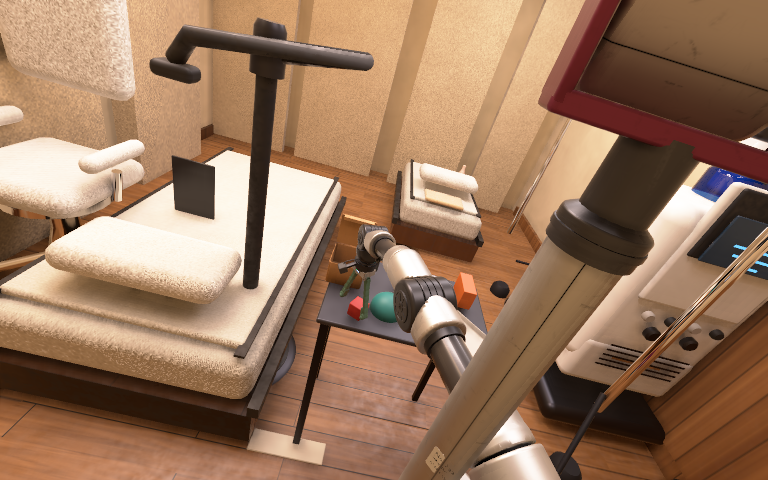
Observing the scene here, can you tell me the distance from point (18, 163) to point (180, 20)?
186.6 cm

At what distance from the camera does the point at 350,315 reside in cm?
110.4

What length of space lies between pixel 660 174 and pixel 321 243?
7.321 ft

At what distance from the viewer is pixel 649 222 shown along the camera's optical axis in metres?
0.199

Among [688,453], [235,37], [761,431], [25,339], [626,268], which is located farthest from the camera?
[688,453]

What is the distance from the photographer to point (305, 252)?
6.436 ft

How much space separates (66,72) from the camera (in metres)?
1.574

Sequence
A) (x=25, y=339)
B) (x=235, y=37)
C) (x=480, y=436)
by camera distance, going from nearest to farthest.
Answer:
1. (x=480, y=436)
2. (x=235, y=37)
3. (x=25, y=339)

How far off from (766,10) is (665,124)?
0.192ft

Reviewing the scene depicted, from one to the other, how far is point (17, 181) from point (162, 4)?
183.8 centimetres

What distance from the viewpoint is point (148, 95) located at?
2614 millimetres

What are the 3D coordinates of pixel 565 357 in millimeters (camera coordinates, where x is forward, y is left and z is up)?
(1875, -1002, -648)

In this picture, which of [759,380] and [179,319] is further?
[759,380]

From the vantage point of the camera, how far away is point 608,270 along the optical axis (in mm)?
205

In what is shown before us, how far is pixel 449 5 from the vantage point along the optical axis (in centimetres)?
331.3

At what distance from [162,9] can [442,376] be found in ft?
10.707

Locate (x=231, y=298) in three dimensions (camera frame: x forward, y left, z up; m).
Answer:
(1.458, 0.654, -0.251)

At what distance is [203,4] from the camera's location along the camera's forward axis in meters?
3.337

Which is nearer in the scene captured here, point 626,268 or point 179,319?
point 626,268

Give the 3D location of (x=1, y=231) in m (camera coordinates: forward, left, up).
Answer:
(1.810, 2.037, 0.045)

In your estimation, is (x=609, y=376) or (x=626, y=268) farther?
(x=609, y=376)

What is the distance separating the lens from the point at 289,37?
3.550 metres

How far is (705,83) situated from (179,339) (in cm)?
151.6
